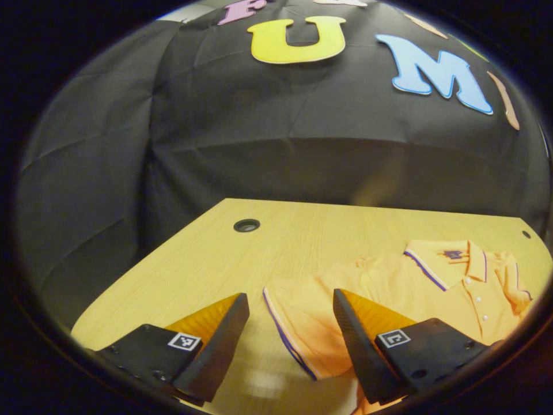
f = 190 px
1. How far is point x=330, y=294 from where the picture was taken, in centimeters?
about 19.0cm
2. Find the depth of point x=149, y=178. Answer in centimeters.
about 67.5cm
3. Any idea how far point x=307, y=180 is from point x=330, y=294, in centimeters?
about 35.3cm
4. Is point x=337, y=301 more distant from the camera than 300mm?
no
